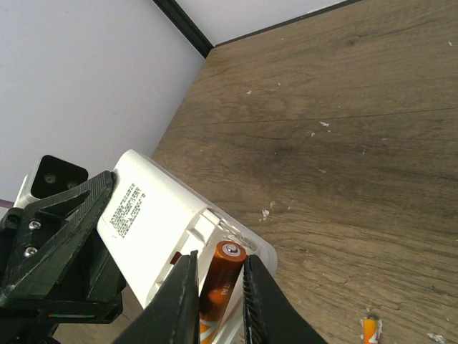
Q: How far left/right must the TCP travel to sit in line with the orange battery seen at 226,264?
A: left by 0.2 centimetres
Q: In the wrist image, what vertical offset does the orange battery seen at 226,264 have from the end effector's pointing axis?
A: up by 1.1 centimetres
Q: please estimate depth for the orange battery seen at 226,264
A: 8.3 centimetres
